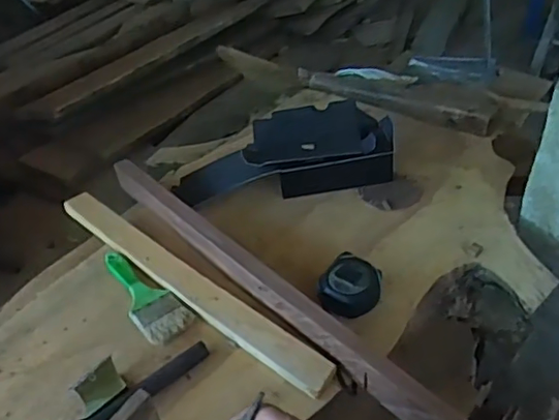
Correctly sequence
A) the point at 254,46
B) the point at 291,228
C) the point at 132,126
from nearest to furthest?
the point at 291,228 < the point at 132,126 < the point at 254,46

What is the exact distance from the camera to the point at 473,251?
32.21 inches

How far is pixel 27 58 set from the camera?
1923mm

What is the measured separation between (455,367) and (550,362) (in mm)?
149

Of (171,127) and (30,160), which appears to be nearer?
(30,160)

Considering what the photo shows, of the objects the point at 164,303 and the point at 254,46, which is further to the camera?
the point at 254,46

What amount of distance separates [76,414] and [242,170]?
419 millimetres

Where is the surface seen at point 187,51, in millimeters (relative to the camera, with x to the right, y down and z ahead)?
(-293, -505, 1922)

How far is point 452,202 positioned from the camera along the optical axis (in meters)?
0.91

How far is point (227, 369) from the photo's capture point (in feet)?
2.37

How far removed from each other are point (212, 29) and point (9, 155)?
0.76 metres

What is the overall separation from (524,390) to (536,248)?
10.82 inches

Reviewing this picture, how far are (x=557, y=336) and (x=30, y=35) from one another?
6.155ft

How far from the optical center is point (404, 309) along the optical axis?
0.76 metres

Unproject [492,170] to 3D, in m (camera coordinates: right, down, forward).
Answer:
(0.348, -0.065, 0.983)

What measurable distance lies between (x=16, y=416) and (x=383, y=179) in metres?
0.59

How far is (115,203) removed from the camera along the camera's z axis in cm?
154.4

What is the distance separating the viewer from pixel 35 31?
2.07 metres

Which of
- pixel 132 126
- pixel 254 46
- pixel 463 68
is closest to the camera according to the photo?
pixel 463 68

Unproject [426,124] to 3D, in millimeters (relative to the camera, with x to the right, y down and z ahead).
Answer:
(256, -149, 1050)

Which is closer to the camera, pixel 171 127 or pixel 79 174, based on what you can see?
pixel 79 174

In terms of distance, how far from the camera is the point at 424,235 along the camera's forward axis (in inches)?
34.19

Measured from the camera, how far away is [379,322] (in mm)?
737
